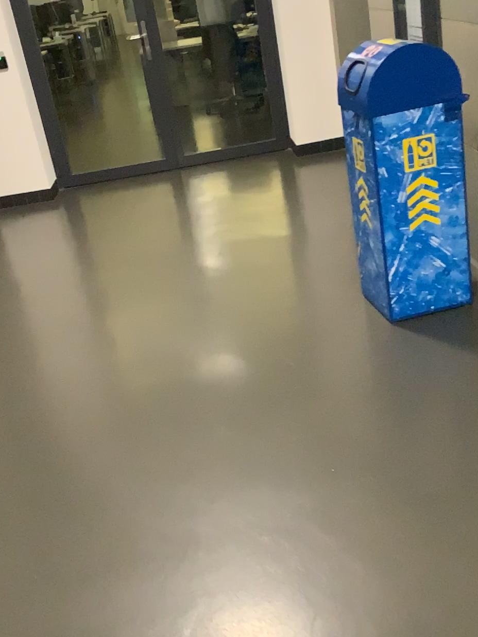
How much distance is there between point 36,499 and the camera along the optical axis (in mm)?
2589

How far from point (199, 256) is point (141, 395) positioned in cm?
152

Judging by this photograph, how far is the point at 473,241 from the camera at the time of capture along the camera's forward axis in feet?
11.9

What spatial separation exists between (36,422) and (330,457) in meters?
1.15

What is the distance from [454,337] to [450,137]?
31.0 inches

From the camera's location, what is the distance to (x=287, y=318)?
11.6 ft

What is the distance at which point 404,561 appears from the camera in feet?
6.74

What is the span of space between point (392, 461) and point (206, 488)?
1.86 ft

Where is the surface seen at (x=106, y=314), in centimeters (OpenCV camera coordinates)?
(-63, -2, 392)

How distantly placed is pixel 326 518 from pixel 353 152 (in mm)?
1629

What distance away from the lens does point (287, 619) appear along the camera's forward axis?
194cm

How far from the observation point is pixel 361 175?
3283 mm

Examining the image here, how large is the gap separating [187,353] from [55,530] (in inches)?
43.7

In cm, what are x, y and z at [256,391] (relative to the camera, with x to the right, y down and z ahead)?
(7, 27, 298)

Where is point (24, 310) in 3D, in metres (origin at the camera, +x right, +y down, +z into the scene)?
(-1.08, -0.04, 4.17)

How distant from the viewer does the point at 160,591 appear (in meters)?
2.10

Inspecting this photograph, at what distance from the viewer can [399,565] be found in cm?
204

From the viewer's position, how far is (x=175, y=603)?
2056 mm
